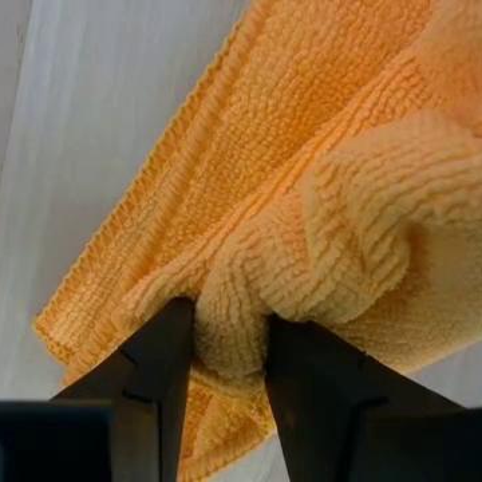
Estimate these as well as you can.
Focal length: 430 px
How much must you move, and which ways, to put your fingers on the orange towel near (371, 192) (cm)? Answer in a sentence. The fingertips need to go 2.6 cm to the right, 3.6 cm up and 1.3 cm back.
